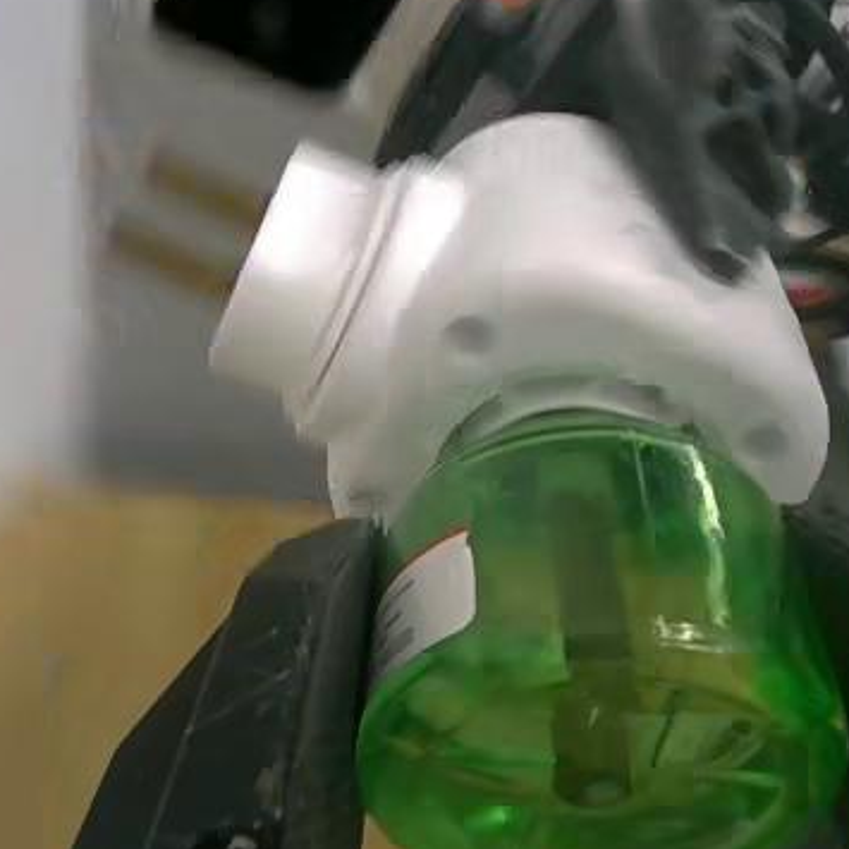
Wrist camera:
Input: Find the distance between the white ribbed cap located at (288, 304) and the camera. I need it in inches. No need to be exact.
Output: 4 inches.
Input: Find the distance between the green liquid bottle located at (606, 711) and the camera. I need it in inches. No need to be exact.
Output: 3 inches.
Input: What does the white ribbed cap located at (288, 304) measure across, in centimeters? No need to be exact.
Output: 1 centimeter.
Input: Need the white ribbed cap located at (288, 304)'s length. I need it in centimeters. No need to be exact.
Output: 3 centimeters.
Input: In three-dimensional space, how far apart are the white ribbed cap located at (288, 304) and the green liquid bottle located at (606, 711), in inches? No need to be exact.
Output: 2 inches.
